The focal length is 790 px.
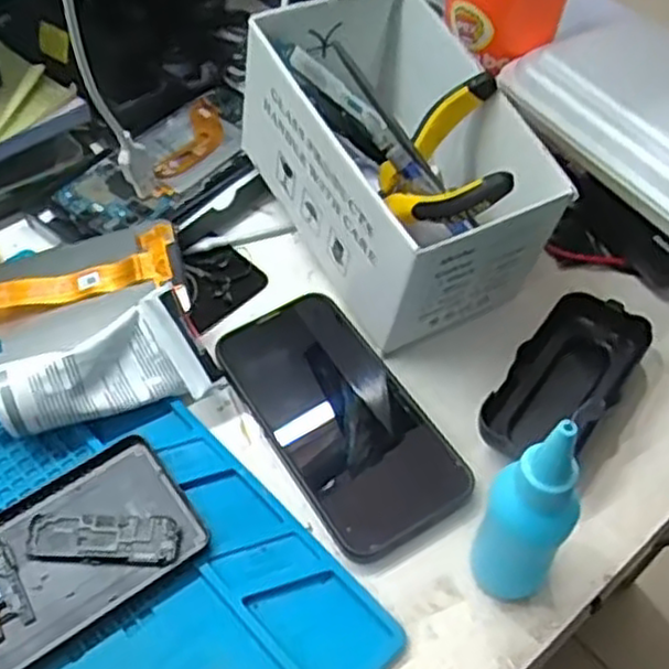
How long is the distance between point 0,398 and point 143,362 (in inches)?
2.88

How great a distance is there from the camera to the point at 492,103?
43.2 centimetres

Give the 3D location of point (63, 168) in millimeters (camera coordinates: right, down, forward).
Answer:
(-175, -107, 506)

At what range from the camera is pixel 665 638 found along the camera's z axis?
3.368 feet

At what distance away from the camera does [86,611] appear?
352mm

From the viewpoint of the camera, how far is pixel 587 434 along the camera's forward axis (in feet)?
1.303

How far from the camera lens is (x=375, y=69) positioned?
50.7cm

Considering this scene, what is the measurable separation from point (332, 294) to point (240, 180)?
0.098 m

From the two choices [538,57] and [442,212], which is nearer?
[442,212]

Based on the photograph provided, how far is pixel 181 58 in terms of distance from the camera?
564 mm

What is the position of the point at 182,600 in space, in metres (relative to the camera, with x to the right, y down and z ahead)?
(-0.070, 0.121, 0.357)

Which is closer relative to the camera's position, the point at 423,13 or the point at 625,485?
the point at 625,485

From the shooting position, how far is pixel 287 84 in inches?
16.51

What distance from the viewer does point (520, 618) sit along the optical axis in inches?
14.05

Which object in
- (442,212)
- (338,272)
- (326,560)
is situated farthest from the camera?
(338,272)

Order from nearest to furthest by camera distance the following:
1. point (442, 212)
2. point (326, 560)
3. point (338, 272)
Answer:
point (326, 560) → point (442, 212) → point (338, 272)

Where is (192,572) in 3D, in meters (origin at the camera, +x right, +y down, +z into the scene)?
(-0.066, 0.111, 0.364)

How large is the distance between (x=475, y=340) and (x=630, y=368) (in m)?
0.084

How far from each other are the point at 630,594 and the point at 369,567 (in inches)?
31.85

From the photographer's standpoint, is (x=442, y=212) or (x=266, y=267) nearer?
(x=442, y=212)

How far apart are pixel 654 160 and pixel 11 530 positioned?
14.66 inches

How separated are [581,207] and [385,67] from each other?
0.152 meters

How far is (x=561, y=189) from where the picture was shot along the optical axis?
0.398 metres
